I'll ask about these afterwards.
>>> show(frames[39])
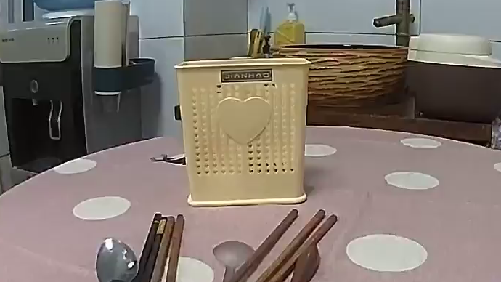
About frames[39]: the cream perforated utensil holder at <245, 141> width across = 0.129 meters
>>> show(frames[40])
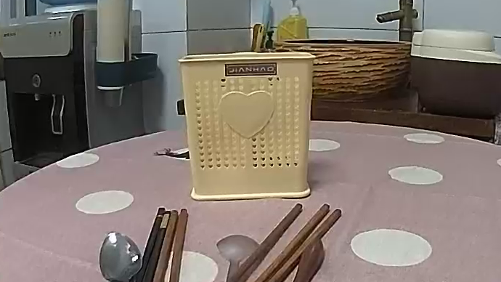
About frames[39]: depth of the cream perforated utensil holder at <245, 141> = 0.468 meters
